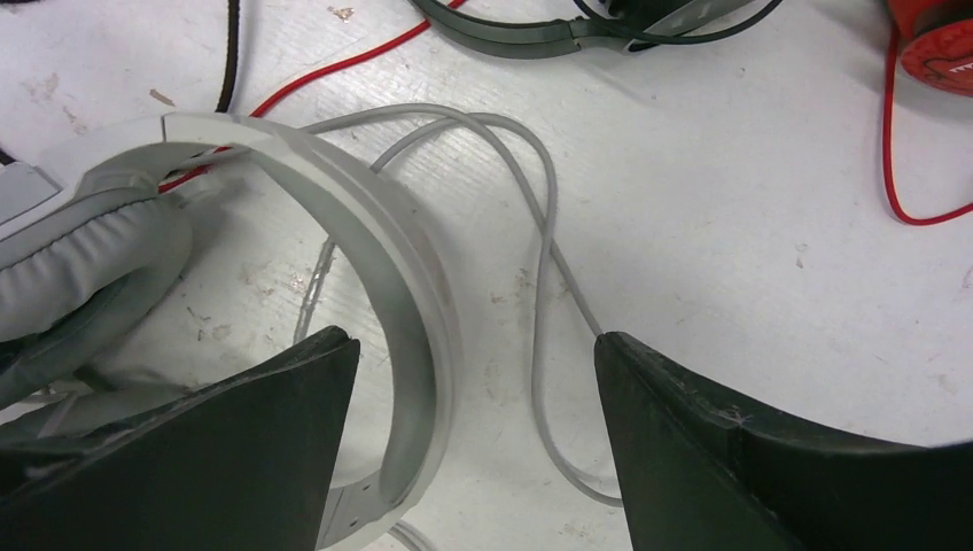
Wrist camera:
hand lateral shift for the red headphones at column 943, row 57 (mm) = 170 to the right
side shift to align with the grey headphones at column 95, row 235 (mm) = 127 to the left
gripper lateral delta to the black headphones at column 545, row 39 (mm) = 28 to the right
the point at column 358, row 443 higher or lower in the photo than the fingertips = lower
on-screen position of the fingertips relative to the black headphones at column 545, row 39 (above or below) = below
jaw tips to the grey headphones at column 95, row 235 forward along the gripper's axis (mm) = 35
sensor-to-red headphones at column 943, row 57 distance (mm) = 178
